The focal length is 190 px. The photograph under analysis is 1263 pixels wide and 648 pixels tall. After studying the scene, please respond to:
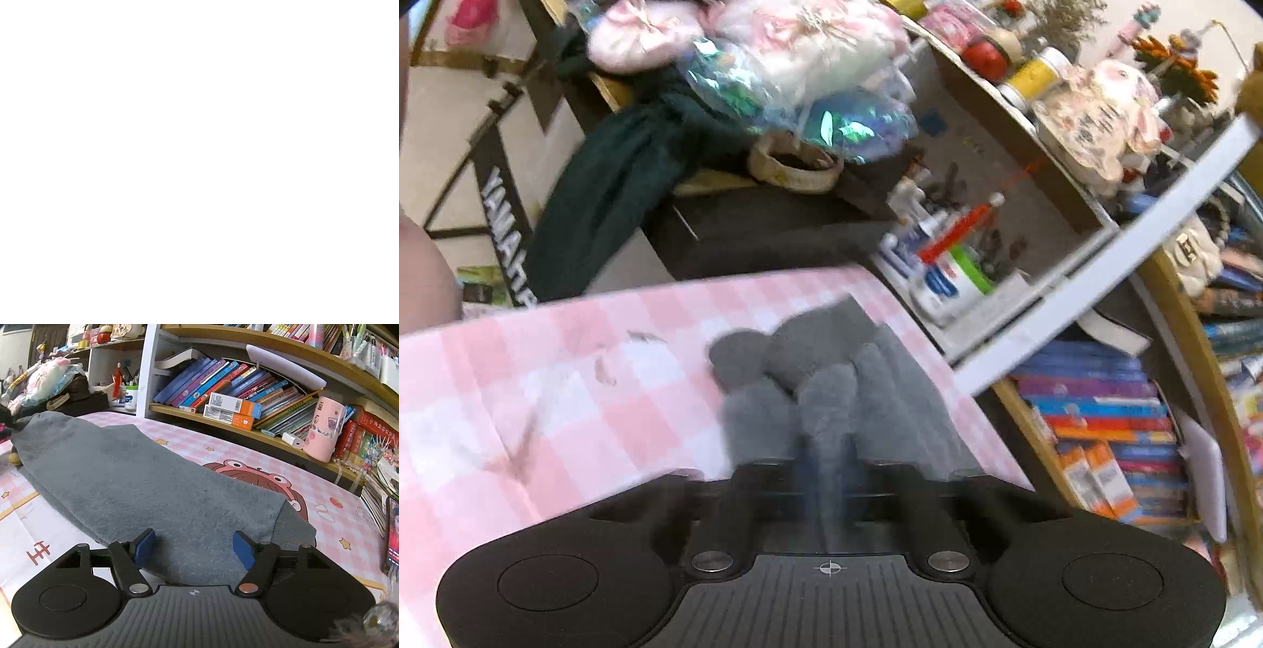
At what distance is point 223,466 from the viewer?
0.338 meters

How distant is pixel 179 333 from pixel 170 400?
256 millimetres

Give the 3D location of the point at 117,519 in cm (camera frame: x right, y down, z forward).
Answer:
(-6.2, 2.4, 14.2)

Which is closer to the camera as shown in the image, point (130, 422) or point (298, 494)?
point (298, 494)

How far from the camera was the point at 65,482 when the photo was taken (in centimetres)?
16.3

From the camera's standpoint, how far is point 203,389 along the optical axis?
52.9cm

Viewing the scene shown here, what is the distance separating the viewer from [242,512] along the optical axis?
165 mm

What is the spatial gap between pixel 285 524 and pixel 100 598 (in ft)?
0.503

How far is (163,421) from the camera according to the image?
606 millimetres

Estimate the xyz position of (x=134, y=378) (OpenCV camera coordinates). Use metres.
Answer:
(-0.258, -0.488, 0.675)

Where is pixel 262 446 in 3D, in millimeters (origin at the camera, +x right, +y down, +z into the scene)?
(209, -130, 521)

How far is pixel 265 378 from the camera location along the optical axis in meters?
0.435

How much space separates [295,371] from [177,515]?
44.0cm

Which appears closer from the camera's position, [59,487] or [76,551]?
[76,551]

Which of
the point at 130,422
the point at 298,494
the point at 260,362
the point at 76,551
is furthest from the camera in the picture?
the point at 130,422

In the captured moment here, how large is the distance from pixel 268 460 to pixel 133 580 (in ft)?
1.412

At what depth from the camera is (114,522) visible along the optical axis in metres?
0.140

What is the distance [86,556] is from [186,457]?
29.1 centimetres

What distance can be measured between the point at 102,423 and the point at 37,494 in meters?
0.369

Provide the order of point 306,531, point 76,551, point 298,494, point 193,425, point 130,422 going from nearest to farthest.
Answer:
1. point 76,551
2. point 306,531
3. point 298,494
4. point 130,422
5. point 193,425

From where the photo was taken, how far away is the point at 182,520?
151 millimetres

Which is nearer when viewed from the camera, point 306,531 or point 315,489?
point 306,531

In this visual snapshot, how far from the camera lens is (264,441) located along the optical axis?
0.461 meters
